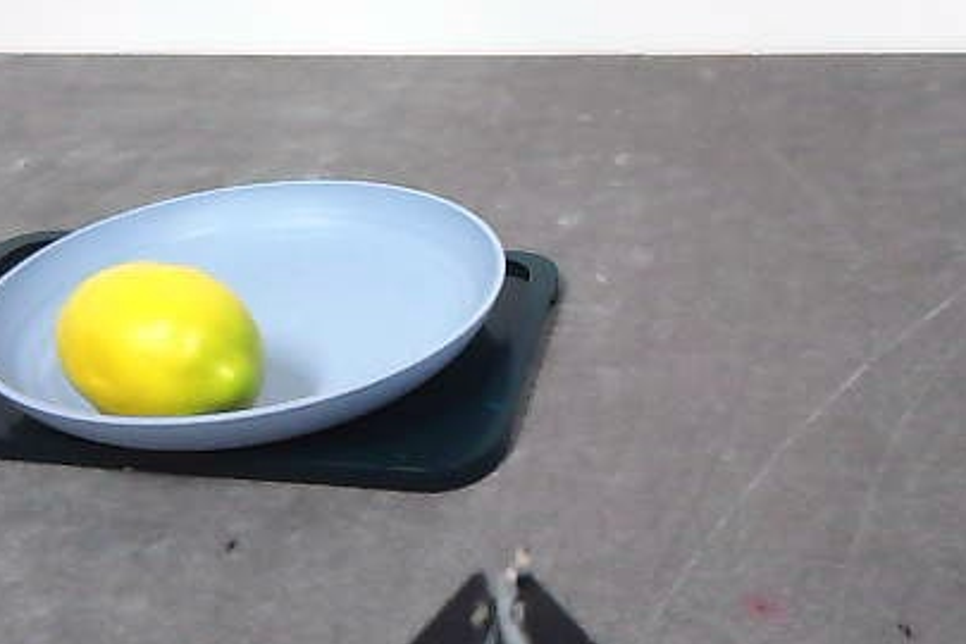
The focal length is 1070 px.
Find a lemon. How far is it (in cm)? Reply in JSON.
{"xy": [156, 337], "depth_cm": 33.7}
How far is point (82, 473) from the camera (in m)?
0.370
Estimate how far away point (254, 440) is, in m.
0.348
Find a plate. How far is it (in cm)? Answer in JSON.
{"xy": [368, 282], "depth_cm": 45.3}
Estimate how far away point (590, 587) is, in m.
0.309
